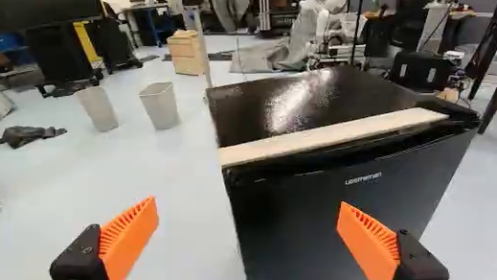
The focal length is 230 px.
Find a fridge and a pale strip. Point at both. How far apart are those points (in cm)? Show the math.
Fridge: at (304, 245), depth: about 47.3 cm
Pale strip: at (337, 136), depth: about 39.8 cm
Difference across the image: about 22.4 cm
Depth difference = 47.3 - 39.8 = 7.5 cm
Distance = sqrt(difference across the image^2 + depth difference^2) = sqrt(22.4^2 + 7.5^2) = 23.6 cm
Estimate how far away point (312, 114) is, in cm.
47.5
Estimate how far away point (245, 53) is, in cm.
422.3
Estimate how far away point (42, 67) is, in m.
3.372
